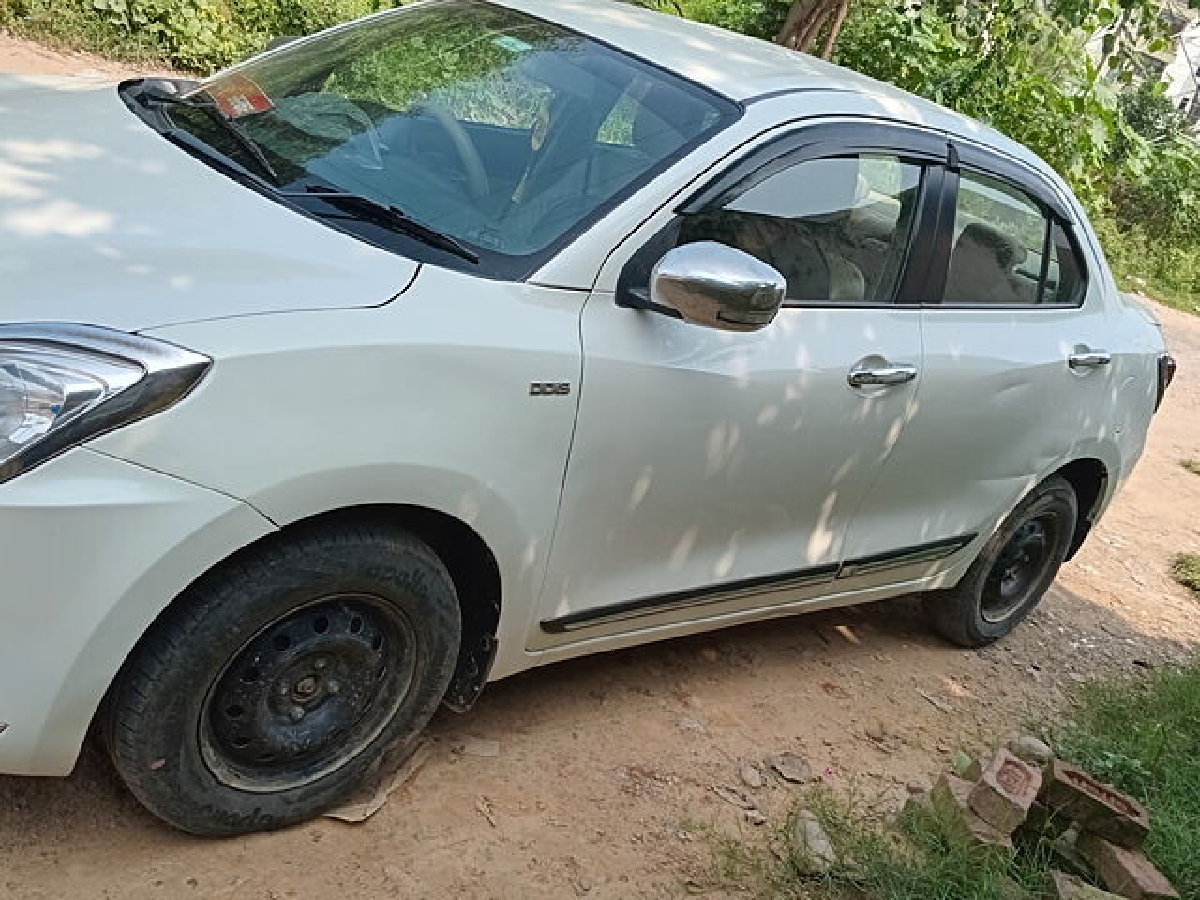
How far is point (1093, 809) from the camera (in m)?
3.219
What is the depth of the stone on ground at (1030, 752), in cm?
386.5
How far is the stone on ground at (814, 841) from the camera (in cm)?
315.6
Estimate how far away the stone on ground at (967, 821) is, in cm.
319.5
